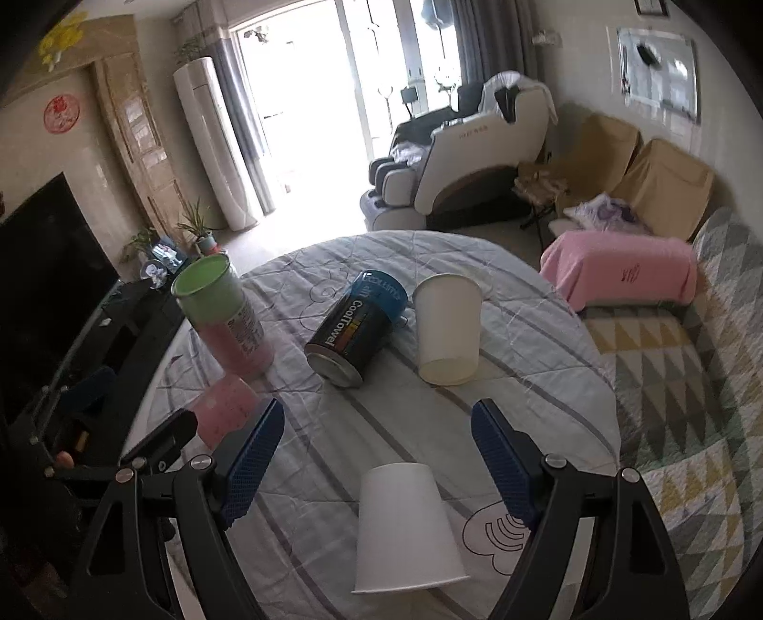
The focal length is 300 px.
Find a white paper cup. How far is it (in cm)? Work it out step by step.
Position in the image: (448, 300)
Opposite edges: (447, 273), (447, 385)
Apparent size = 385 − 273 = 112 px
Physical size ≈ 10.3 cm
Depth = focal length × physical size ÷ apparent size = 300 × 10.3 ÷ 112 = 27.6 cm
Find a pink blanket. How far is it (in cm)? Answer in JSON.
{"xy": [589, 265], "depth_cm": 60.4}
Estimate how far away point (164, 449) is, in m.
0.102
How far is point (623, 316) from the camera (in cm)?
65.0
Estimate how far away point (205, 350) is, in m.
0.348
